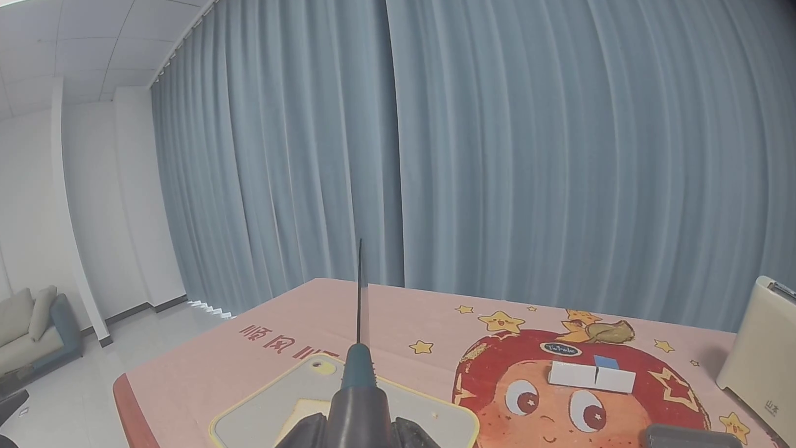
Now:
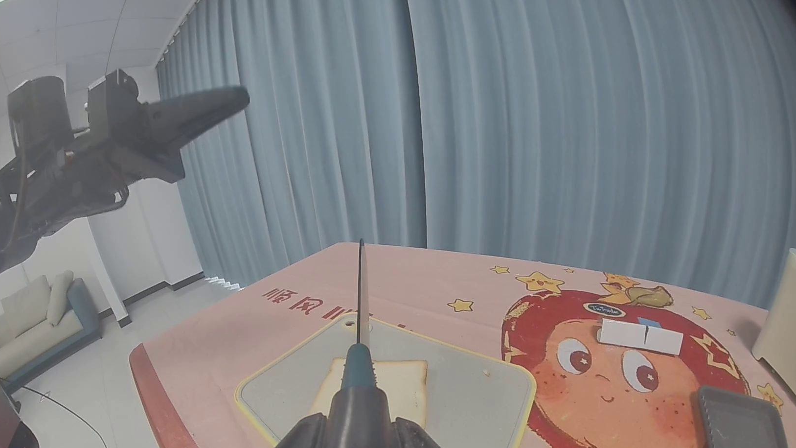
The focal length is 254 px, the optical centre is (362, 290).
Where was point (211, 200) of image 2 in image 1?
[197, 225]
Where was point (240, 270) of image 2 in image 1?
[223, 296]
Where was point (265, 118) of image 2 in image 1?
[252, 148]
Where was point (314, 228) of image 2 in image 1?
[297, 261]
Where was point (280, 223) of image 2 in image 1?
[263, 252]
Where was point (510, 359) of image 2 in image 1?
[459, 401]
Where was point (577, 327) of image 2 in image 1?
[529, 368]
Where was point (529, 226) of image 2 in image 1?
[501, 260]
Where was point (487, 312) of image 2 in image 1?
[445, 354]
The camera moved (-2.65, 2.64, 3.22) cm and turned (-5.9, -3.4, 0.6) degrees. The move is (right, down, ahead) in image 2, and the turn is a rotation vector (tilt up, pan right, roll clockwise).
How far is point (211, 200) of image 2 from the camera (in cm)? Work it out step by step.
Match in image 1: (197, 225)
Lens distortion: too large to triangulate
Estimated depth ≈ 214.0 cm
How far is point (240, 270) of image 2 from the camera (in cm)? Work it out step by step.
Match in image 1: (223, 296)
Lens distortion: too large to triangulate
Estimated depth ≈ 232.6 cm
